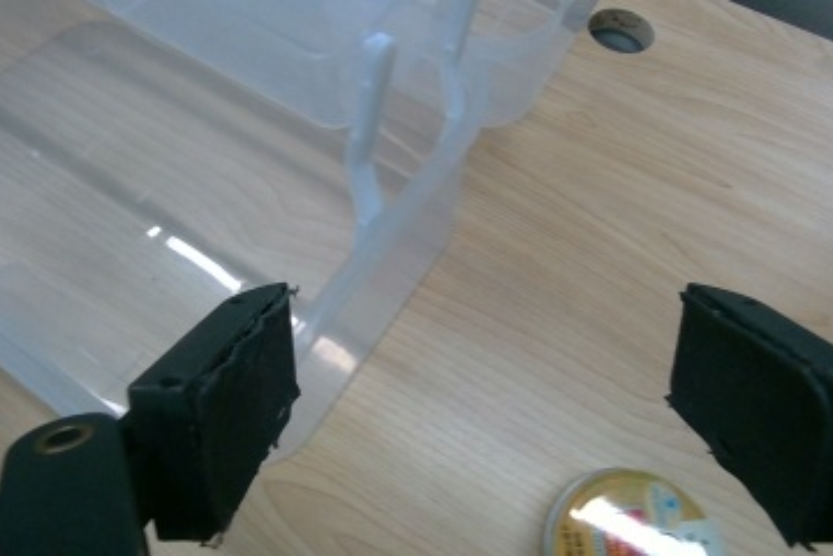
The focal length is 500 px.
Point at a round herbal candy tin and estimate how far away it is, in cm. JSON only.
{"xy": [623, 515], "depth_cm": 20.2}
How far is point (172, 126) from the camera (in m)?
0.31
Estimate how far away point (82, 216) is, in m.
0.28
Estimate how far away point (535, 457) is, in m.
0.23
